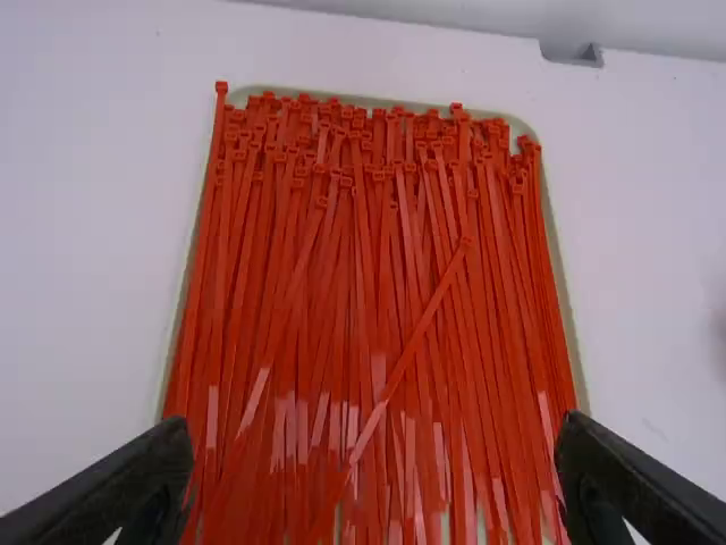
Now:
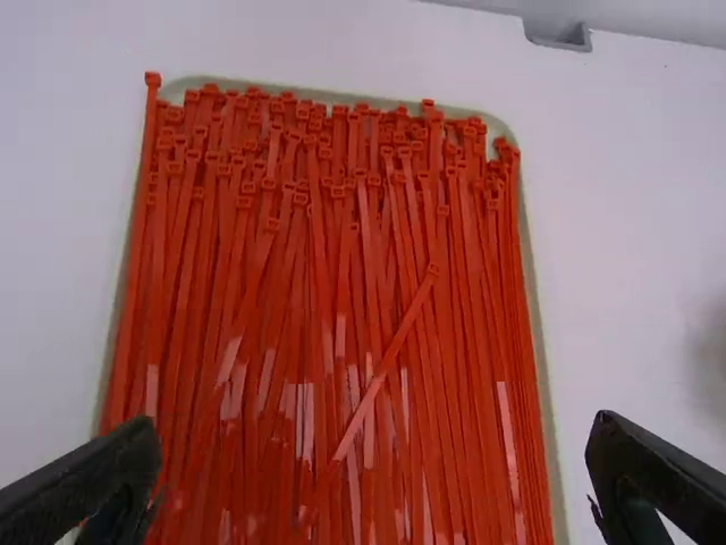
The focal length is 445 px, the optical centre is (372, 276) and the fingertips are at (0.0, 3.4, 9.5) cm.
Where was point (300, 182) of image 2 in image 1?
[345, 168]
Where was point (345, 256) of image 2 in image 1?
[386, 230]
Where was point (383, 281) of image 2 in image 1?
[420, 252]
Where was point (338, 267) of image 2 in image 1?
[380, 240]
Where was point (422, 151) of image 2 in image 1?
[452, 144]
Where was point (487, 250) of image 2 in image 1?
[514, 229]
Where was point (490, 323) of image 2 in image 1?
[520, 293]
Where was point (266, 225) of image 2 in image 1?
[317, 202]
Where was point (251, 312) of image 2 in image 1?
[302, 279]
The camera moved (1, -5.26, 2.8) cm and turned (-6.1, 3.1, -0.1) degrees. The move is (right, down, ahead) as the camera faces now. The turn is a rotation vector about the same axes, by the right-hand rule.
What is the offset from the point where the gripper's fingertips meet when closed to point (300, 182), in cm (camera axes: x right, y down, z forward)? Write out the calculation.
Same point in image 1: (345, 168)
Lens distortion: small
With the camera's turn undone = (345, 168) rotated by (6.1, -3.1, 0.1) degrees = (320, 116)
Parallax in y = 116 - 182 = -66 px
Pixels from centre = 116 - 276 = -160 px
Depth = (focal length * move down - pixels from centre * move ahead) / parallax = (445 * (-5.26) - (-160) * 2.8) / (-66) = (-2340.7 - (-448)) / (-66) = -1892.7 / (-66) = 28.7 cm
Right of the camera = (x - centre x) * depth / focal length = (300 - 372) * 28.7 / 445 = -4.6 cm
Down from the camera = (y - centre y) * depth / focal length = (182 - 276) * 28.7 / 445 = -6.1 cm
From the fingertips = (right, down, depth) - fingertips = (-4.6, -6.1, 28.7) - (0.0, 3.4, 9.5) = (-4.6, -9.5, 19.2) cm
Between the fingers? no
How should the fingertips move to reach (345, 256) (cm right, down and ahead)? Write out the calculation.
Same point in image 1: (386, 230)
Lens distortion: small
With the camera's turn undone = (386, 230) rotated by (6.1, -3.1, 0.1) degrees = (362, 181)
Parallax in y = 181 - 256 = -75 px
Pixels from centre = 181 - 276 = -95 px
Depth = (focal length * move down - pixels from centre * move ahead) / parallax = (445 * (-5.26) - (-95) * 2.8) / (-75) = (-2340.7 - (-266)) / (-75) = -2074.7 / (-75) = 27.7 cm
Right of the camera = (x - centre x) * depth / focal length = (345 - 372) * 27.7 / 445 = -1.7 cm
Down from the camera = (y - centre y) * depth / focal length = (256 - 276) * 27.7 / 445 = -1.2 cm
From the fingertips = (right, down, depth) - fingertips = (-1.7, -1.2, 27.7) - (0.0, 3.4, 9.5) = (-1.7, -4.6, 18.2) cm
Between the fingers? no
